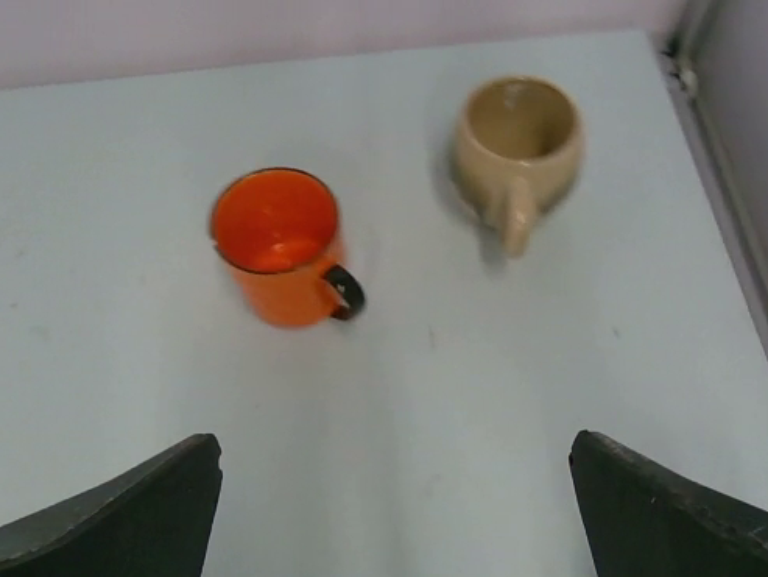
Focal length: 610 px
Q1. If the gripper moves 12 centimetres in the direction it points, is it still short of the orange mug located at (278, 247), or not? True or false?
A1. true

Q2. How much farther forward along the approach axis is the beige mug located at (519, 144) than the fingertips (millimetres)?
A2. 368

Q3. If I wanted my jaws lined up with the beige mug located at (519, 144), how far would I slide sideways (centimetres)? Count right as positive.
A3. 9.7

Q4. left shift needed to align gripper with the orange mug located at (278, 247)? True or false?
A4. true

